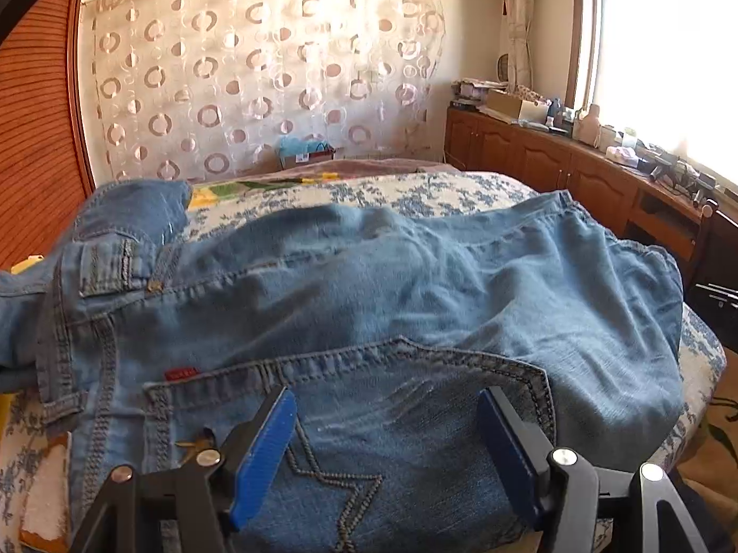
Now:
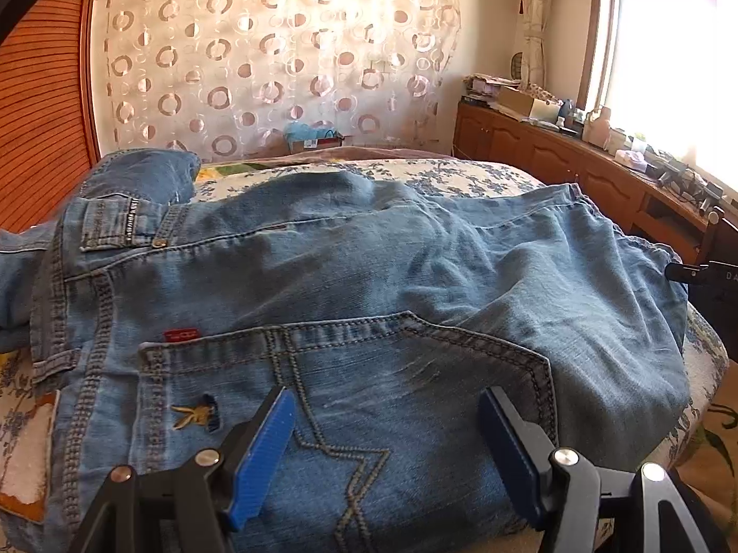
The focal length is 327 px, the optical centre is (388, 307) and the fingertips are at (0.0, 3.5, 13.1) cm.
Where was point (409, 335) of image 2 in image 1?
[402, 359]
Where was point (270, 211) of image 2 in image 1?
[260, 247]
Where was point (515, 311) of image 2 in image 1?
[508, 331]
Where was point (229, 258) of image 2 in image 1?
[223, 298]
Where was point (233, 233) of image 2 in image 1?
[226, 272]
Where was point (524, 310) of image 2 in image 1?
[517, 329]
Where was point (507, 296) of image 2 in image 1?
[499, 317]
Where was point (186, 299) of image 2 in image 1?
[184, 339]
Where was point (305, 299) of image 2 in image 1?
[296, 333]
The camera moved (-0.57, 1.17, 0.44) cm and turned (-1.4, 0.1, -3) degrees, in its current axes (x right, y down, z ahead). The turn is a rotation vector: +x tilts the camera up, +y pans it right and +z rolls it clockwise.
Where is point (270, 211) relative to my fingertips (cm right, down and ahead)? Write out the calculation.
Match in image 1: (260, 247)
Lens distortion: too large to triangulate
Depth: about 18.1 cm
Right of the camera: about -7.0 cm
Down from the camera: about -5.8 cm
Offset = (right, down, depth) - fingertips = (-7.0, -5.8, 18.1) - (0.0, 3.5, 13.1) = (-7.0, -9.3, 5.0) cm
Between the fingers? no
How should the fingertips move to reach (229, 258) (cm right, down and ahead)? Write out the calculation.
Match in image 1: (223, 298)
Lens distortion: too large to triangulate
Depth: about 15.6 cm
Right of the camera: about -8.4 cm
Down from the camera: about -2.6 cm
Offset = (right, down, depth) - fingertips = (-8.4, -2.6, 15.6) - (0.0, 3.5, 13.1) = (-8.4, -6.1, 2.5) cm
Between the fingers? no
